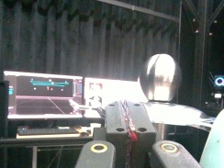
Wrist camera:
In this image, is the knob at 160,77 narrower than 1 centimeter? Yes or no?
No
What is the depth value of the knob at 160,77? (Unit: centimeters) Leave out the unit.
14.3
